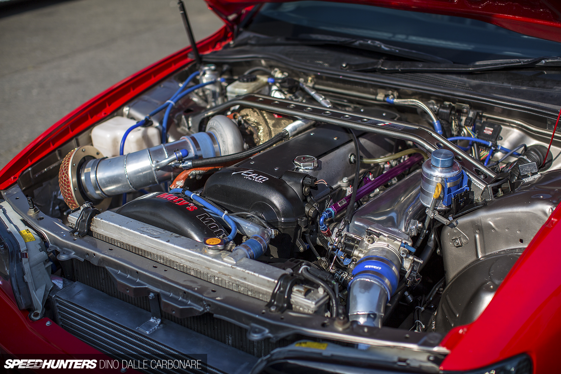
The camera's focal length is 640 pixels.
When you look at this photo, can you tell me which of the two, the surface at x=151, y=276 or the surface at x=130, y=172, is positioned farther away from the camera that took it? the surface at x=130, y=172
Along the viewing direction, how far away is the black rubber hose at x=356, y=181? ~5.7 ft
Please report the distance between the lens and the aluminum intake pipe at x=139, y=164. ~6.1 ft
